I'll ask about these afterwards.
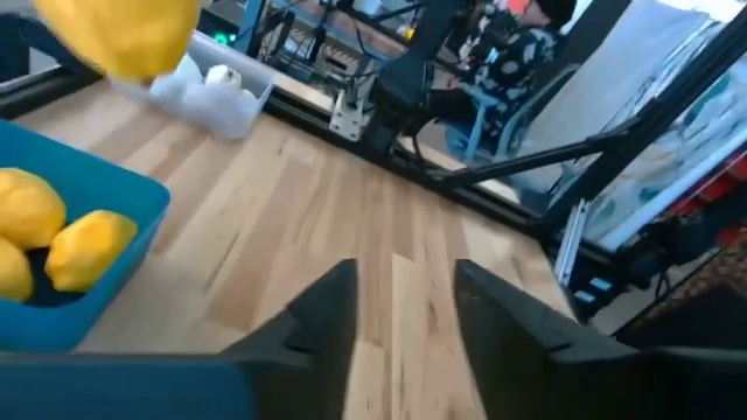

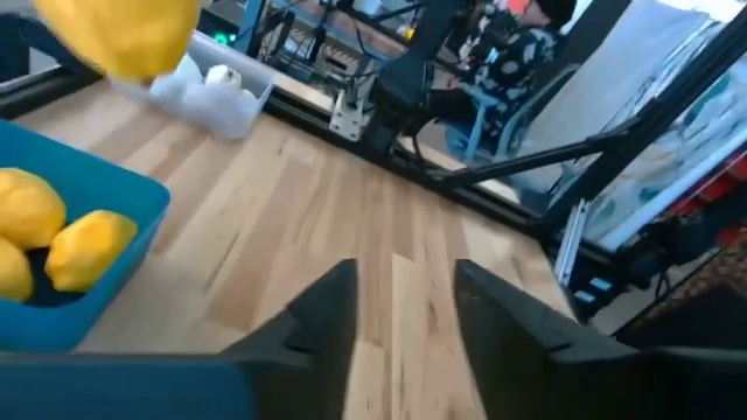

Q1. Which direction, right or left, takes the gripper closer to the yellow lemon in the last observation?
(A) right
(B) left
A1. B

